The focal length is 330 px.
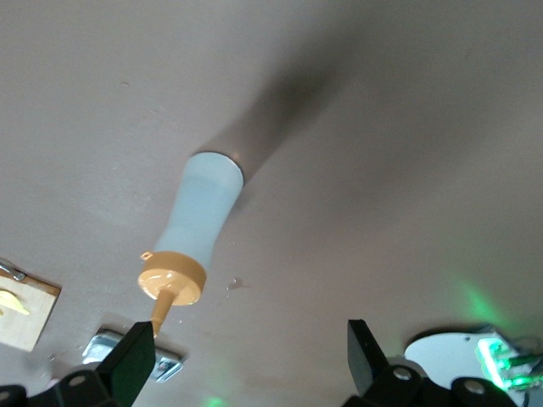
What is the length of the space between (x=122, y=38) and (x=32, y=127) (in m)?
0.169

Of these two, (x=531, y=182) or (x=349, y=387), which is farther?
(x=349, y=387)

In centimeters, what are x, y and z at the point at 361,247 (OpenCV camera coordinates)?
(12.0, 5.7, 44.5)

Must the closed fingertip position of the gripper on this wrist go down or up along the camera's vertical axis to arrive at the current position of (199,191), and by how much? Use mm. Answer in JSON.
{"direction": "up", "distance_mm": 73}

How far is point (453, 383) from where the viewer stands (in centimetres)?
10.0

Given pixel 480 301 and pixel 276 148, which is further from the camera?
pixel 480 301

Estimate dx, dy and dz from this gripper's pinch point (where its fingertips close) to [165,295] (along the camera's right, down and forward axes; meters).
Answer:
(-0.076, 0.014, 0.102)

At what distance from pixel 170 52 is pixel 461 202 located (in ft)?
1.146

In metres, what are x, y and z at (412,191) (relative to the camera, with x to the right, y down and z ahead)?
(0.159, -0.016, 0.375)

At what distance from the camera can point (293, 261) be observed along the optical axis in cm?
48.1

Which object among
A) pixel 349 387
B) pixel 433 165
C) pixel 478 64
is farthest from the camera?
pixel 349 387

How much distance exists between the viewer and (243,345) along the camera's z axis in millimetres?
684

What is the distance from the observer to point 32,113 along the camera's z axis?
0.358 m

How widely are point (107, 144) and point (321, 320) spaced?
44.4 cm

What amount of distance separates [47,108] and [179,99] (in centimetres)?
15.2

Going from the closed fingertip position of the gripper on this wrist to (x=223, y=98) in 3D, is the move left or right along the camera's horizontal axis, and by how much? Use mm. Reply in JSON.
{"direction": "left", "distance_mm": 38}

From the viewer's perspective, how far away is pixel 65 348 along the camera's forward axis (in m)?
0.803

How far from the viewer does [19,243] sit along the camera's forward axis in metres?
0.526

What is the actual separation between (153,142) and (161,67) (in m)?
0.088

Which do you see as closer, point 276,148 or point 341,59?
point 341,59

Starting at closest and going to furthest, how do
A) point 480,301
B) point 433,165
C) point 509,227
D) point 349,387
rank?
point 433,165 < point 509,227 < point 480,301 < point 349,387

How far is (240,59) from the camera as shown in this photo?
0.976 feet

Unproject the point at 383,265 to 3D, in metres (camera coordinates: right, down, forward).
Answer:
(0.157, 0.087, 0.467)

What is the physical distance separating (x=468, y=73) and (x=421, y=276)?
29.3 cm

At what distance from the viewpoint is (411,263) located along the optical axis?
45.6 cm

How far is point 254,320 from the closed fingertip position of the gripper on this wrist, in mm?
472

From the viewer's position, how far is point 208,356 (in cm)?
74.0
